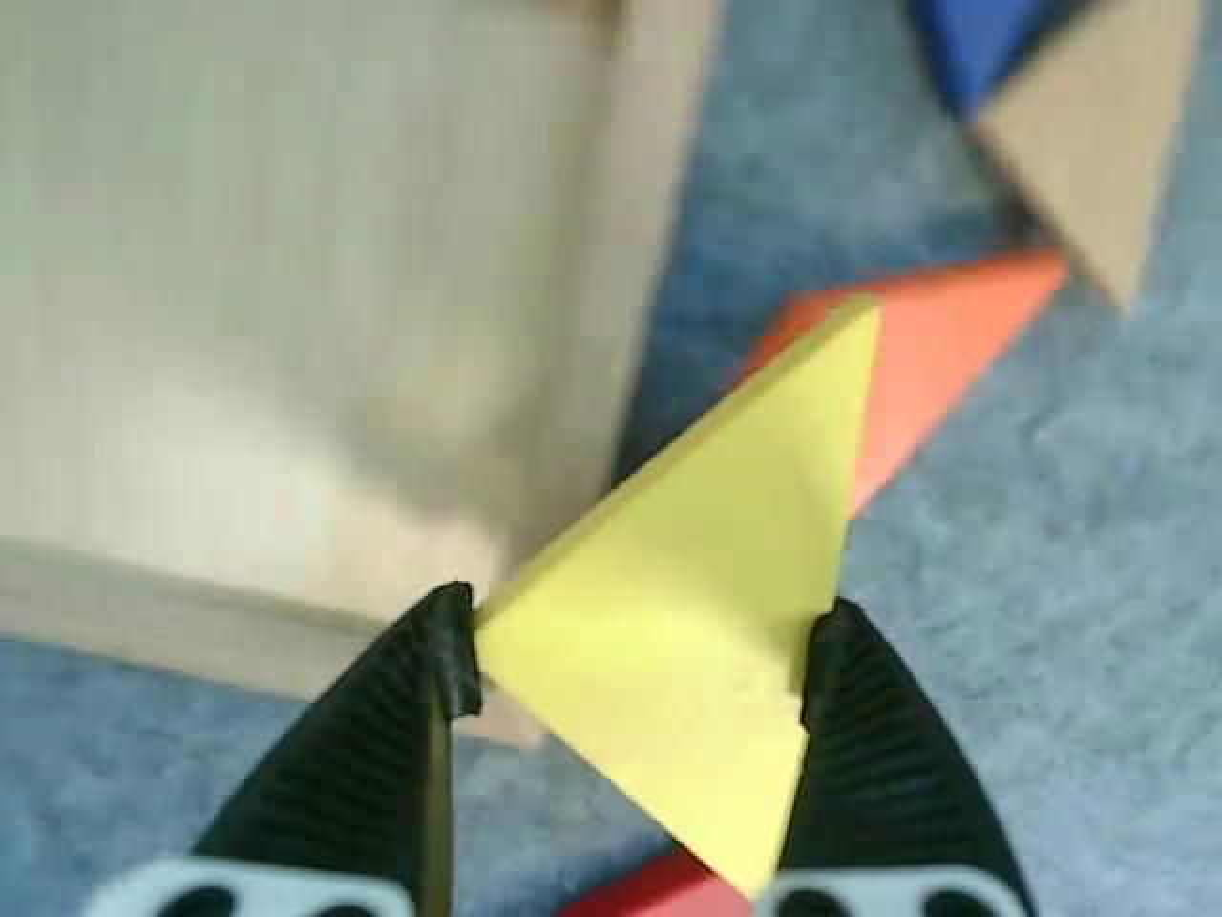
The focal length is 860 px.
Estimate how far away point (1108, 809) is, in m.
0.16
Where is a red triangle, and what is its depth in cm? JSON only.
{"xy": [951, 316], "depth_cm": 11.6}
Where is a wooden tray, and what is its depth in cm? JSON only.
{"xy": [333, 249], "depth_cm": 12.0}
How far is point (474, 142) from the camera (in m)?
0.11
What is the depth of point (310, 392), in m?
0.13
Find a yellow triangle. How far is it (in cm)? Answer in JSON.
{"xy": [652, 635], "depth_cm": 11.0}
